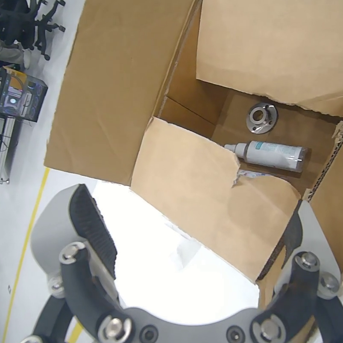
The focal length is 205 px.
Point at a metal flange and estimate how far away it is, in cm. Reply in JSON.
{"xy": [263, 118], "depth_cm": 34.1}
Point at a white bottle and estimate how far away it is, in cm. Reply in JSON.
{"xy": [272, 154], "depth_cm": 32.2}
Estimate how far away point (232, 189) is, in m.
0.22
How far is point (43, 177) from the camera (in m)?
2.25
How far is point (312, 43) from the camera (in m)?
0.20
